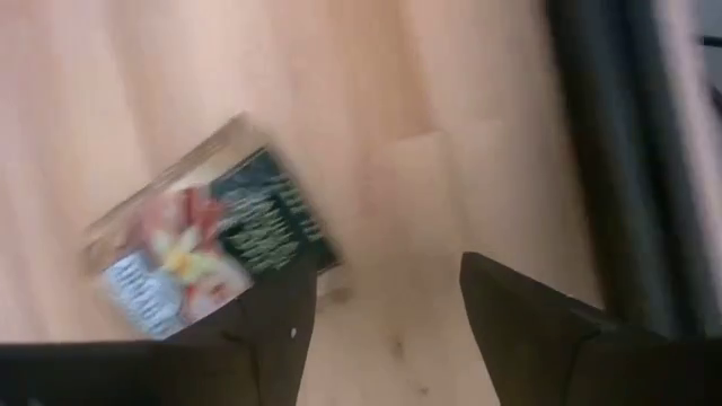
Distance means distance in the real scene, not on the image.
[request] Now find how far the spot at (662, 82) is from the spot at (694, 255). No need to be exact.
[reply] Around 5 cm.
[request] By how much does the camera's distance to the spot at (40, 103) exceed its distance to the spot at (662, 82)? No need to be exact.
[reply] Around 3 cm.
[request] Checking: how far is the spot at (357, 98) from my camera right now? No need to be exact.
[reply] Around 12 cm.
